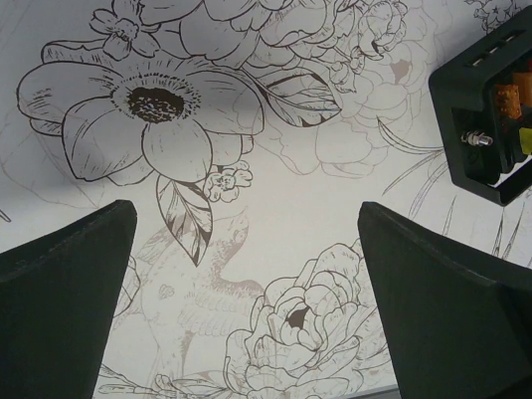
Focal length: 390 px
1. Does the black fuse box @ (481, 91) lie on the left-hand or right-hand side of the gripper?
Right.
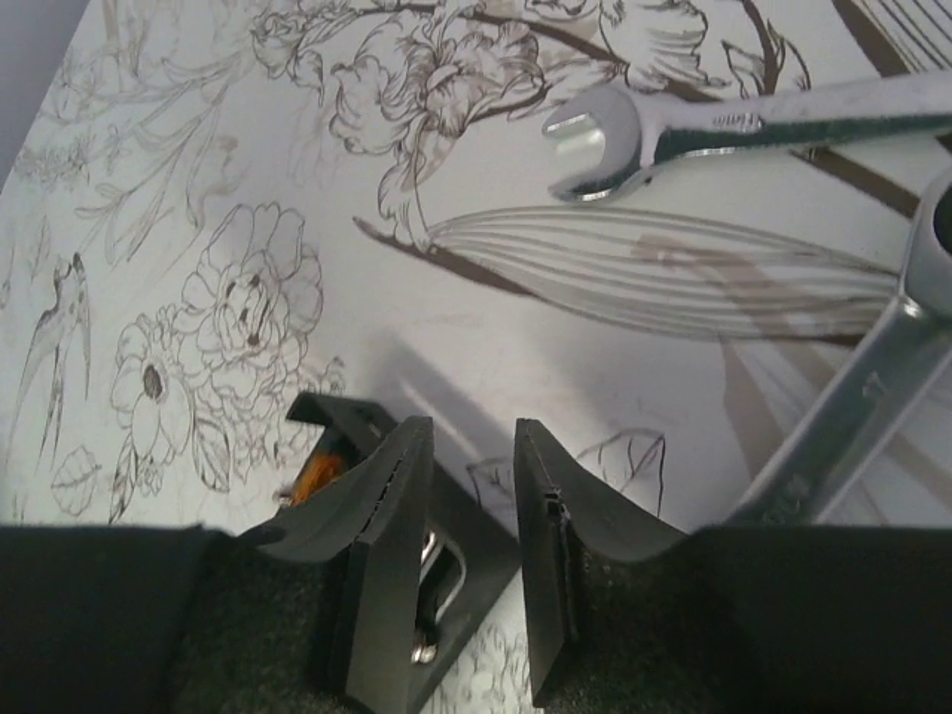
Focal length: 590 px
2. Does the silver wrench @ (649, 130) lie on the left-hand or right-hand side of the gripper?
Right.
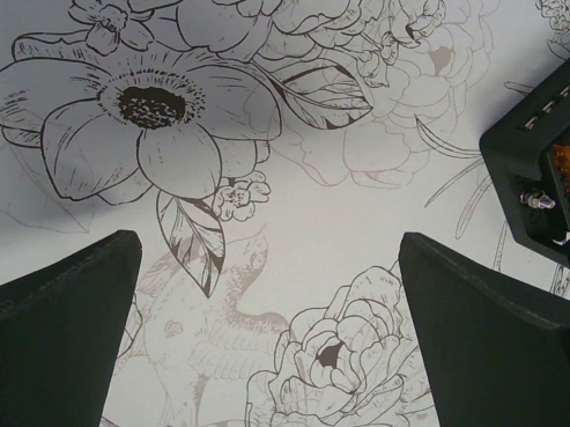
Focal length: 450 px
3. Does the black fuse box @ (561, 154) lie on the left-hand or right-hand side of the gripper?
Right.
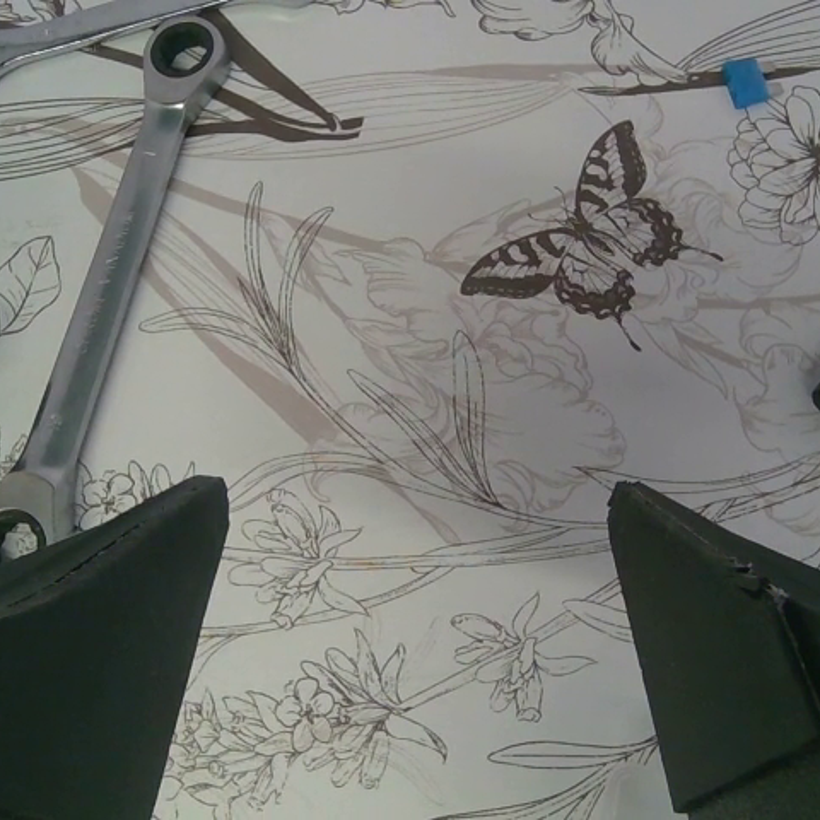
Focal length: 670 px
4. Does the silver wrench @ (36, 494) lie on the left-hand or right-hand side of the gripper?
Left.
